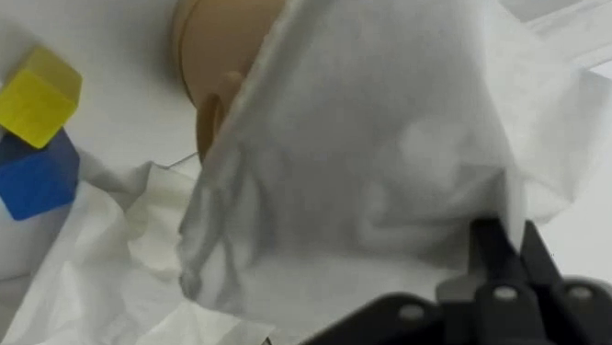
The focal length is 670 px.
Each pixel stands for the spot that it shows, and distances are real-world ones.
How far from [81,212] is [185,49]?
0.10m

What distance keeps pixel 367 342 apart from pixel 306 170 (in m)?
0.07

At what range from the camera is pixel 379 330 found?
11.3 centimetres

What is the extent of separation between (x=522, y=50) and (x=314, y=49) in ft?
0.17

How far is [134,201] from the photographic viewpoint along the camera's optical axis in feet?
1.31

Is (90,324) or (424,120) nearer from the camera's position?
(424,120)

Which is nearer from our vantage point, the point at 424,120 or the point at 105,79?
the point at 424,120

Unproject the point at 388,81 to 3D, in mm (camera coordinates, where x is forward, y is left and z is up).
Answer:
(163, -20, 22)

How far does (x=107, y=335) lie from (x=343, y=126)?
28.7cm

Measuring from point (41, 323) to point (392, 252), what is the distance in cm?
27.3

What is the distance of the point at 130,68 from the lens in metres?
0.39

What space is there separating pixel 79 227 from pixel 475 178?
26.5 cm

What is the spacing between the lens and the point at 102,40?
381 mm

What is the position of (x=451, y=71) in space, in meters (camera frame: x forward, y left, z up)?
(0.157, -0.035, 0.024)

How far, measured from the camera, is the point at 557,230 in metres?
0.52

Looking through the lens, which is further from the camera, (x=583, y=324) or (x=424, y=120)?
(x=424, y=120)

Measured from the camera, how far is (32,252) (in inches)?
16.34

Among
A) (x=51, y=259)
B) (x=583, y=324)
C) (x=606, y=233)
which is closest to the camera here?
(x=583, y=324)

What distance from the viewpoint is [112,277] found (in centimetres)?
37.7

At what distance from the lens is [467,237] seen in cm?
16.4

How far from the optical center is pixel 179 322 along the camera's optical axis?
0.41 m

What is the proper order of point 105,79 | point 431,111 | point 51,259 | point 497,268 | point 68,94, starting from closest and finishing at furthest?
point 497,268
point 431,111
point 68,94
point 51,259
point 105,79

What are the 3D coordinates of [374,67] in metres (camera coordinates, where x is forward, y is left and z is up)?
(0.165, -0.017, 0.026)
